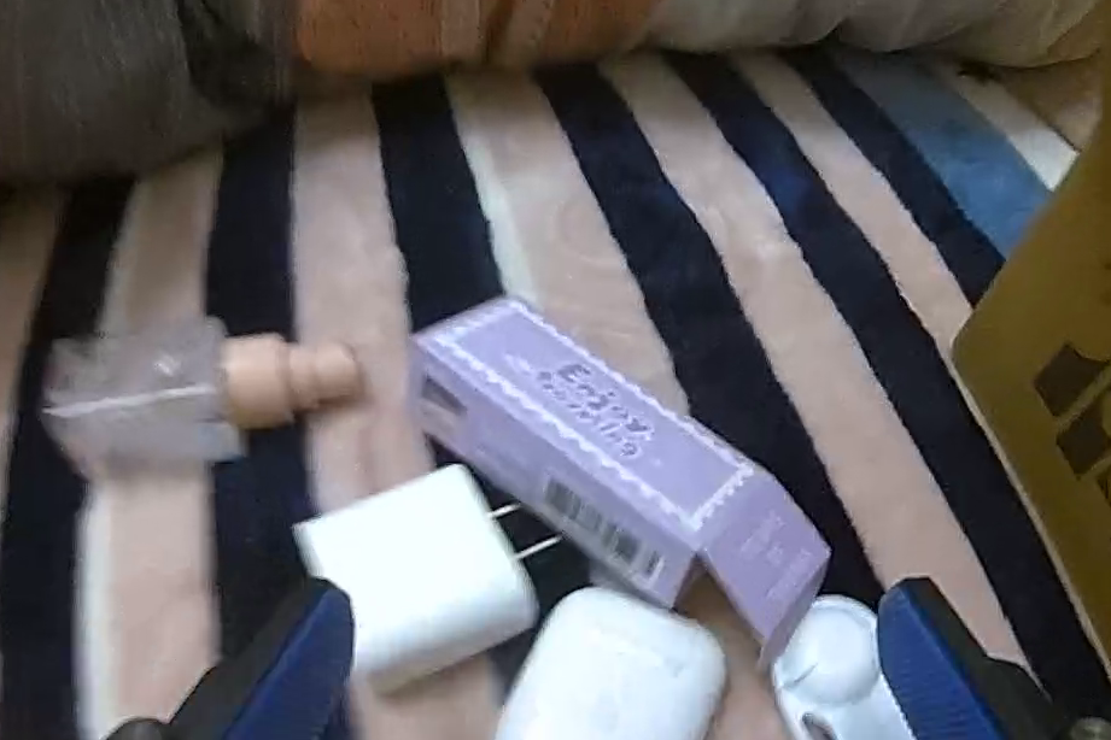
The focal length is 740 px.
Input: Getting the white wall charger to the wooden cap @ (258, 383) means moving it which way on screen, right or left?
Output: left
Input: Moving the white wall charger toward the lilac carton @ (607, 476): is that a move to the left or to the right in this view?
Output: right
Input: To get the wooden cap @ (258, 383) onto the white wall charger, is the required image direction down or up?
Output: down
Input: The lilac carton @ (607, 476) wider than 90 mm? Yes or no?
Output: no
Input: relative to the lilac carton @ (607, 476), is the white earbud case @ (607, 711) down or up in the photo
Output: down
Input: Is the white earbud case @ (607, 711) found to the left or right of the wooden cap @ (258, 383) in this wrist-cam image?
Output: right
